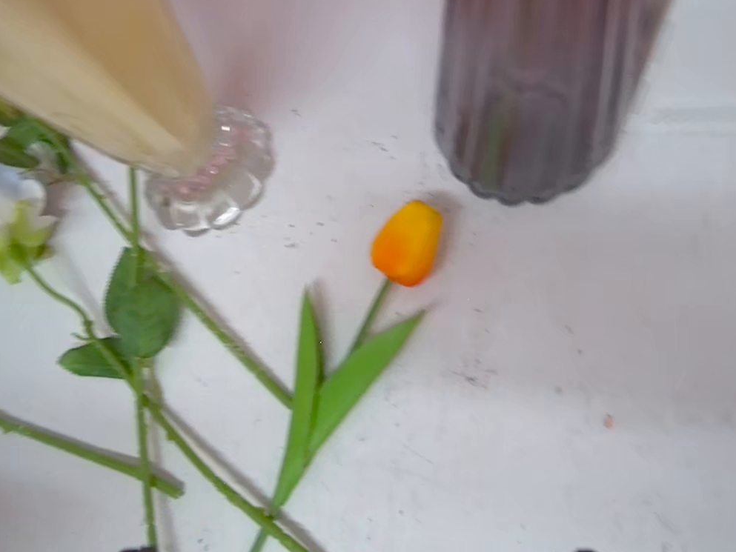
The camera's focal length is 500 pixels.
How far back from the lens is pixel (502, 331)? Reply in plain English.
Answer: The camera is 27.5 cm from pixel (502, 331).
What's the camera depth reading for pixel (461, 123)? Reply in plain English.
Answer: 26.3 cm, roughly.
Tell me how far into the scene pixel (497, 316) sits, measured from the camera. Reply in plain English.
Answer: About 27.8 cm.
